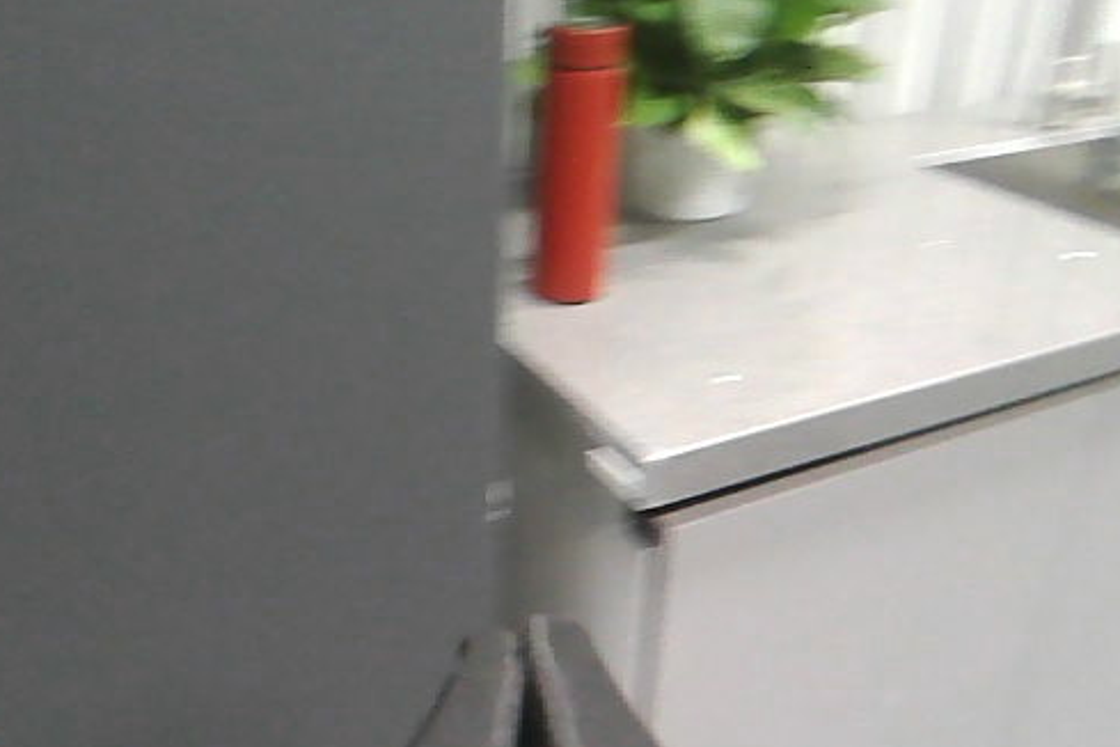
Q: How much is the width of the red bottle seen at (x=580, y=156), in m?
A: About 0.071 m across.
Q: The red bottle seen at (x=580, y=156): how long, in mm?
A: It measures roughly 238 mm.
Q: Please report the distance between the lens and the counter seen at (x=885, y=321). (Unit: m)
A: Roughly 0.966 m.
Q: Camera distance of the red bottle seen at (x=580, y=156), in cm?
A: About 91.2 cm from the camera.
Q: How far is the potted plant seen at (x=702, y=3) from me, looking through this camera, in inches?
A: Looks like 38.1 in.
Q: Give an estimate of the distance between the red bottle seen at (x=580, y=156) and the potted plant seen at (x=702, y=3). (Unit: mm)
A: About 188 mm apart.
